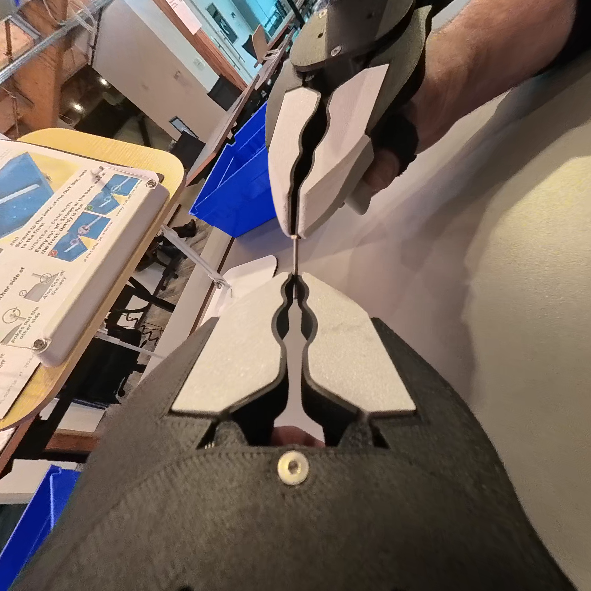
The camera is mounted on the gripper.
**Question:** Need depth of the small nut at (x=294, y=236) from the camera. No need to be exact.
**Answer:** 0.14 meters

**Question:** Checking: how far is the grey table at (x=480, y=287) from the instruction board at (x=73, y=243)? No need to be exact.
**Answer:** 0.38 meters

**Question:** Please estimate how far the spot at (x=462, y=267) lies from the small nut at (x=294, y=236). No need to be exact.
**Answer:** 0.13 meters

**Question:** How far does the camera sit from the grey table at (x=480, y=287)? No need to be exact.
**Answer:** 0.17 meters

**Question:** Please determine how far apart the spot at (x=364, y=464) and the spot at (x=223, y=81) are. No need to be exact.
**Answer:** 4.23 meters

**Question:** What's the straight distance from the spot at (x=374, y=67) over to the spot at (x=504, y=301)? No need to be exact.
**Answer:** 0.15 meters

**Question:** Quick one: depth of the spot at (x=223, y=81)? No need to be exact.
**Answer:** 3.14 meters

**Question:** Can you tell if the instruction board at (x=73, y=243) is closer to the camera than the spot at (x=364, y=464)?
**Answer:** No

